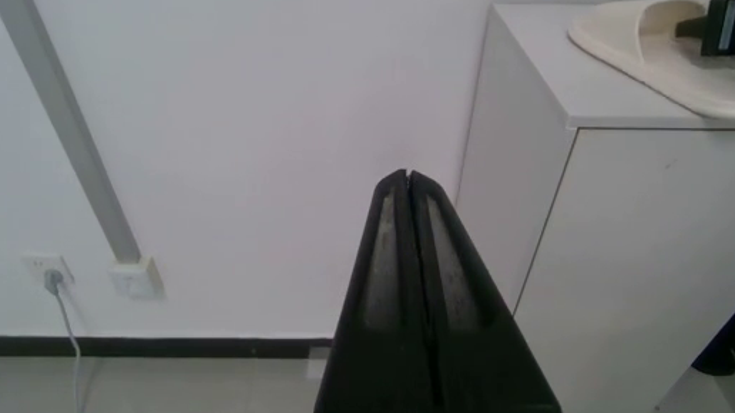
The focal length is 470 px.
Straight-line distance, the spot at pixel column 608, row 251 to the cream slippers seen at column 670, row 43: 20 centimeters.
Compared with the spot at pixel column 608, row 251, the spot at pixel column 187, row 336 is farther from the lens by 57 centimeters.
Subtracting the depth of the cream slippers seen at column 670, row 43 from that of the spot at pixel column 240, row 346 gives 58 centimeters.
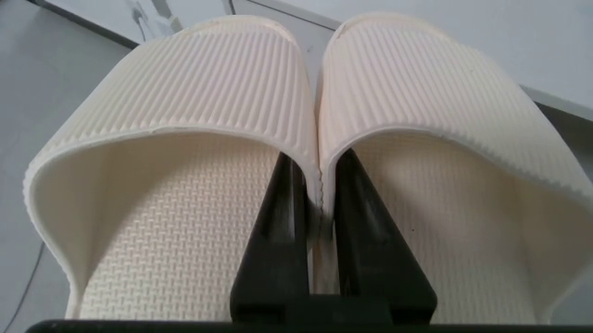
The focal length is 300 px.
Straight-line distance, the spot at pixel column 65, row 99 to the spot at pixel column 59, row 221: 139 centimeters.
